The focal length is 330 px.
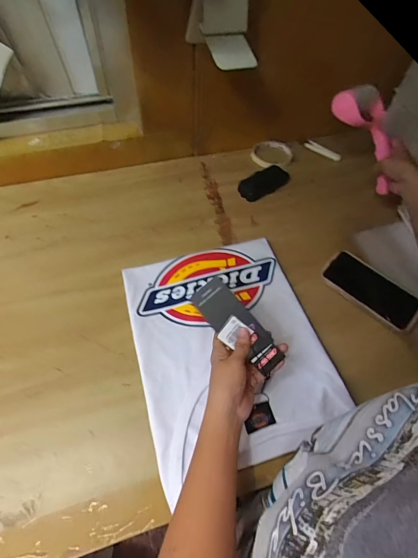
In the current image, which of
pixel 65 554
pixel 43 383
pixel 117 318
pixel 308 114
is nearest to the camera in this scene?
pixel 65 554

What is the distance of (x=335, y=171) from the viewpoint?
70.6cm

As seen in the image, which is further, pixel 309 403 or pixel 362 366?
pixel 362 366

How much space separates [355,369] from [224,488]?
270 mm

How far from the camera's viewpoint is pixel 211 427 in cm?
34.5

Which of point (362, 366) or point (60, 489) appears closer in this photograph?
point (60, 489)

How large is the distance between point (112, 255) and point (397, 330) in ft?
1.58

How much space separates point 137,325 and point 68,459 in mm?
186

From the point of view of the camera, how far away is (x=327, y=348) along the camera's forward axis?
0.50 meters

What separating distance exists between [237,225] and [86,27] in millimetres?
399

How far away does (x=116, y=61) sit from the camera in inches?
22.77

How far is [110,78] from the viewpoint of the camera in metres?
0.60

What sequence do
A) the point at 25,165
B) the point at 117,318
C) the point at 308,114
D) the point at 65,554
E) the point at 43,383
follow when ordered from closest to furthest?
the point at 65,554 → the point at 43,383 → the point at 117,318 → the point at 25,165 → the point at 308,114

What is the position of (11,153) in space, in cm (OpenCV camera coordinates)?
(-36.5, -23.2, 60.4)

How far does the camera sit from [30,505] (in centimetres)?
37.7

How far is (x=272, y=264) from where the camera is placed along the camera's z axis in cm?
55.6

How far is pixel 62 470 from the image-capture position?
1.301 feet

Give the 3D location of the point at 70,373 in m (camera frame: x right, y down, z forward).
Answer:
(-0.194, 0.133, 0.459)

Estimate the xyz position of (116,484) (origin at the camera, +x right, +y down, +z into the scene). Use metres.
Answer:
(-0.110, 0.245, 0.390)

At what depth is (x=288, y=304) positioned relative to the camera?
0.52 metres

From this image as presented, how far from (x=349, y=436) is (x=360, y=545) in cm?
12.8

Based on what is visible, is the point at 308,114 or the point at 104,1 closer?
the point at 104,1

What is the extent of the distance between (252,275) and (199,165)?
0.939 ft
